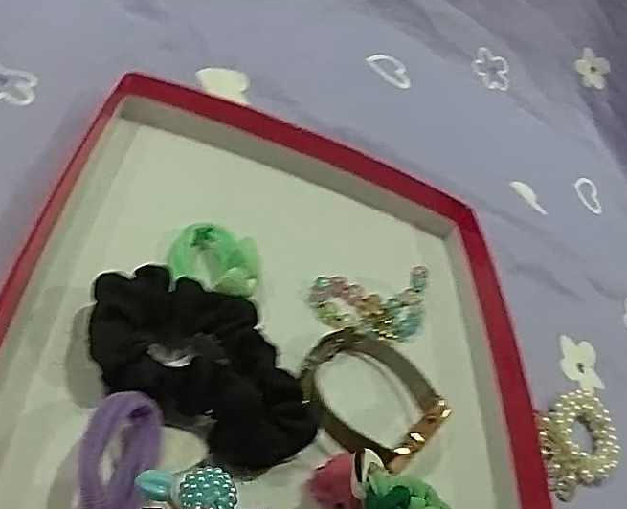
From where the picture was taken, the surface at (316, 211) is about 316 millimetres away.
Comparing how far the surface at (104, 32) and the surface at (301, 356) are from the camera, the nearer is the surface at (301, 356).
Of the surface at (220, 130) and the surface at (56, 131), the lower depth value goes to the surface at (56, 131).
The distance from the camera to the surface at (132, 216) is 250 millimetres.
The camera sees the surface at (475, 301) at a depth of 312 millimetres.
